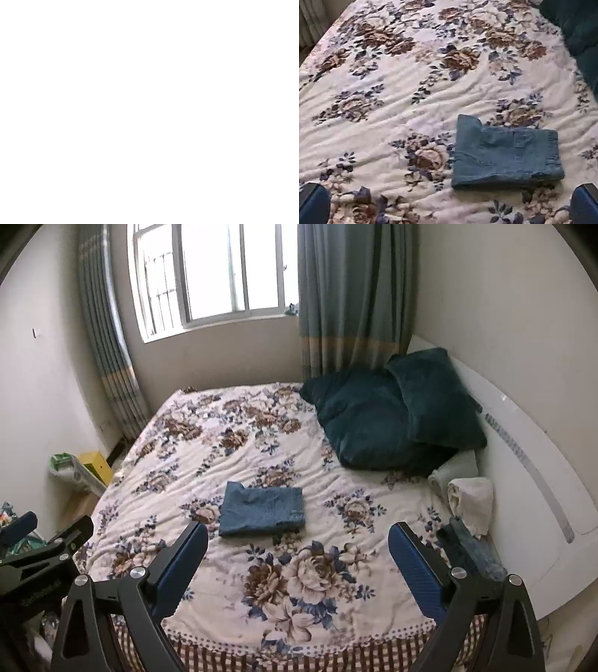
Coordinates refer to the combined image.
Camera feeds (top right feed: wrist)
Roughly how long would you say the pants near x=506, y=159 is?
333 millimeters

